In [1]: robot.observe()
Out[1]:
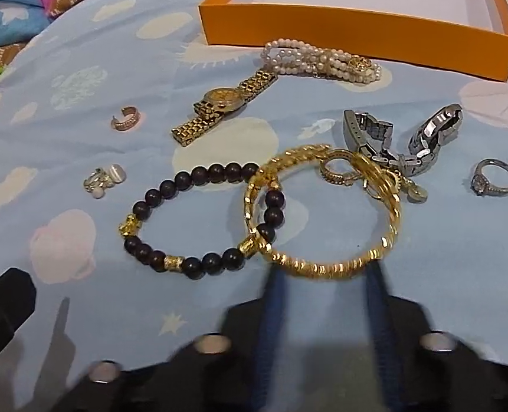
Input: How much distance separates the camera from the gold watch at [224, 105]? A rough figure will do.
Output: 19 cm
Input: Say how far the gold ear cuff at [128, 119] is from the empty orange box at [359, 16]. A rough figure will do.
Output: 15 cm
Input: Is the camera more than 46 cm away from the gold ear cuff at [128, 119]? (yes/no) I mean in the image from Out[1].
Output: no
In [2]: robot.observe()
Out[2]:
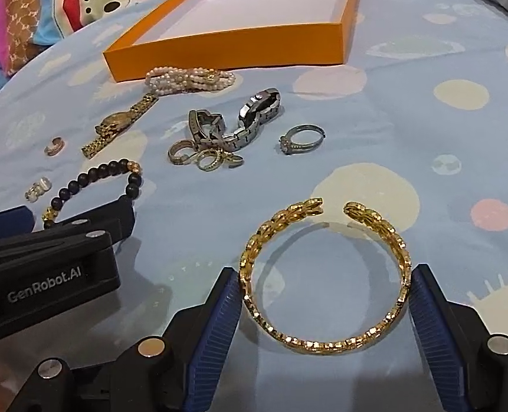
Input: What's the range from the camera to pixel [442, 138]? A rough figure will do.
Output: 17 cm
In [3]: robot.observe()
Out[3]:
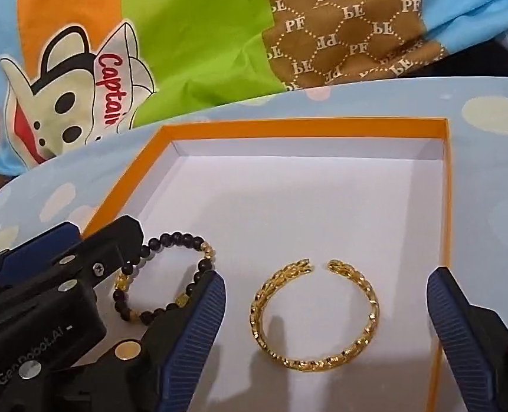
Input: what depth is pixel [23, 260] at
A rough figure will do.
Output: 16 cm
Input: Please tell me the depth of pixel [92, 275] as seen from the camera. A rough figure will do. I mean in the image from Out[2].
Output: 12 cm
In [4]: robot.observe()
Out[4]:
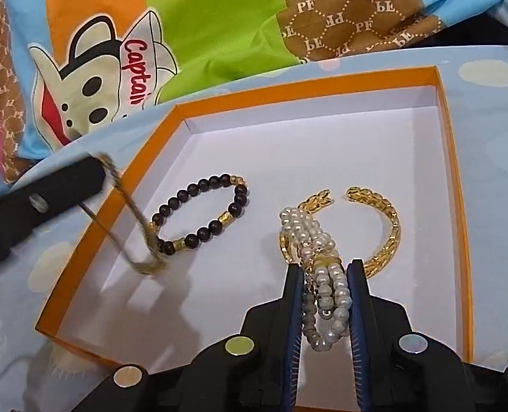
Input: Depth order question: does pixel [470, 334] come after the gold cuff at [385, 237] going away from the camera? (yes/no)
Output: no
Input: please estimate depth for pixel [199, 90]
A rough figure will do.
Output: 35 cm
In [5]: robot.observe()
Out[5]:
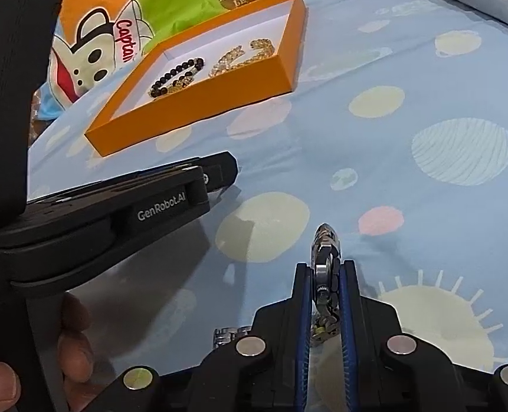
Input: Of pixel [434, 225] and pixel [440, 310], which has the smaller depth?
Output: pixel [440, 310]
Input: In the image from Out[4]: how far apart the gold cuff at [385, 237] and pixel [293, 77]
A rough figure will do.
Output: 19 cm
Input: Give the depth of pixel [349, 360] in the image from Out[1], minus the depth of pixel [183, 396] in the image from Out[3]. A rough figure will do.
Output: 3 cm
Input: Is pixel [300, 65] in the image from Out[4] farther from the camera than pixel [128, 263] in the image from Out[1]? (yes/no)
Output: yes
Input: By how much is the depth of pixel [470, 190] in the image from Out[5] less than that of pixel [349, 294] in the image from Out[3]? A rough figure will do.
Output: 3 cm
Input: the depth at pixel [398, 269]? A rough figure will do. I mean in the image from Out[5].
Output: 13 cm
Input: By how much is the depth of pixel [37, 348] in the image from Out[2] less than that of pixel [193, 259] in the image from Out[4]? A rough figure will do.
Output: 6 cm
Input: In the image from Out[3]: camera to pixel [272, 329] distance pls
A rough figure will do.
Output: 17 cm
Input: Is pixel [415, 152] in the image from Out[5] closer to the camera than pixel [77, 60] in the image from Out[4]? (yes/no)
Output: yes
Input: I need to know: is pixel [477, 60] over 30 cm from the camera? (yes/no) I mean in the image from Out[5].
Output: no
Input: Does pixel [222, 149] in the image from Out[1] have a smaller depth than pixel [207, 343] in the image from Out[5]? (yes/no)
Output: no
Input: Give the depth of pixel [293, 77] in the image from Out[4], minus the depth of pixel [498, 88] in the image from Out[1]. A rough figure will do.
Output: 14 cm
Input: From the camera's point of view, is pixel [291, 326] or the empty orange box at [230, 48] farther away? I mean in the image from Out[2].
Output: the empty orange box at [230, 48]
